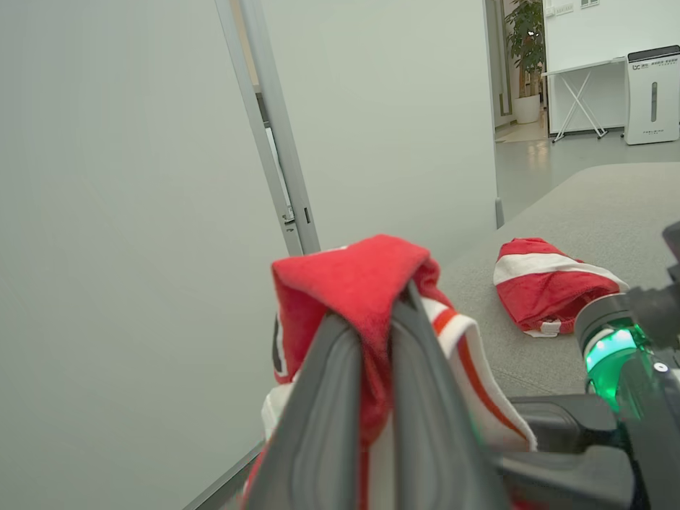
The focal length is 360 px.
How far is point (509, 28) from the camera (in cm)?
428.0
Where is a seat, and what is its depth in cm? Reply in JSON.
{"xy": [624, 206], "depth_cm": 73.7}
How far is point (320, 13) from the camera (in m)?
0.739
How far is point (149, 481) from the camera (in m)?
0.567
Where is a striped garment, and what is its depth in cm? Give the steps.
Position in the image: (545, 283)
Opposite edges: (531, 336), (569, 256)
Apparent size = √((569 − 531)² + (336 − 256)²) = 89 px
Real size ≈ 11.3 cm
Depth = focal length × real size / apparent size = 360 × 11.3 / 89 = 45.7 cm
